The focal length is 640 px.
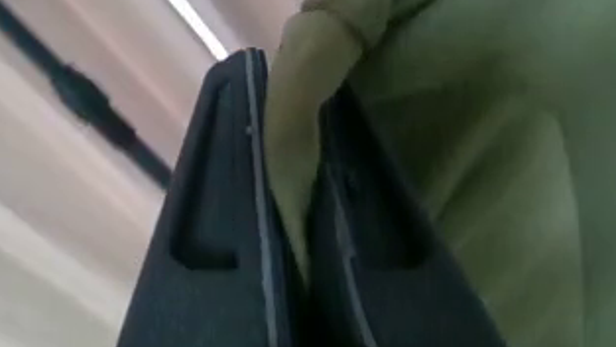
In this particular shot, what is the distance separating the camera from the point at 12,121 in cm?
76.1

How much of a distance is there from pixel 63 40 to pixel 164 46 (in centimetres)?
12.2

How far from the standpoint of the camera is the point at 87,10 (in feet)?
2.32

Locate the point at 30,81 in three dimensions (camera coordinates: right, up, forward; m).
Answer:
(-0.336, 0.110, 0.738)

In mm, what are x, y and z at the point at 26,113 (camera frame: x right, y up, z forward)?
(-348, 73, 759)

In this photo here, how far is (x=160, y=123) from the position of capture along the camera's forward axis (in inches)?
33.91

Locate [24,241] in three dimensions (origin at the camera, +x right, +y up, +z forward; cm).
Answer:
(-41.0, -9.9, 90.4)

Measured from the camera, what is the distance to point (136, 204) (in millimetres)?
939

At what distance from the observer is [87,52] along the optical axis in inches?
29.50

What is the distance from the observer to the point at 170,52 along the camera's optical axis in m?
0.79

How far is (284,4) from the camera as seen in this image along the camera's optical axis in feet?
2.67

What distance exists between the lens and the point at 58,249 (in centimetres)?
94.3

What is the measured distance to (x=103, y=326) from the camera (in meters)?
1.11
